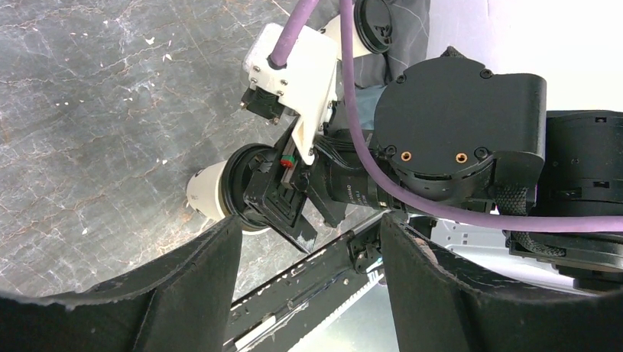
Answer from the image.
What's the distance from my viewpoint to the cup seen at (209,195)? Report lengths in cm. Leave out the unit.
34.7
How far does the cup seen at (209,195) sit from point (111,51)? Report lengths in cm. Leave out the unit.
19.5
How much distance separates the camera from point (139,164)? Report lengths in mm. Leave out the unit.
379
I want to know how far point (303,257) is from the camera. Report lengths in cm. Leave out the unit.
54.1
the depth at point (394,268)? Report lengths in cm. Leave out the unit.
12.2
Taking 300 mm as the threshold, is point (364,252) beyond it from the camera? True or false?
True.
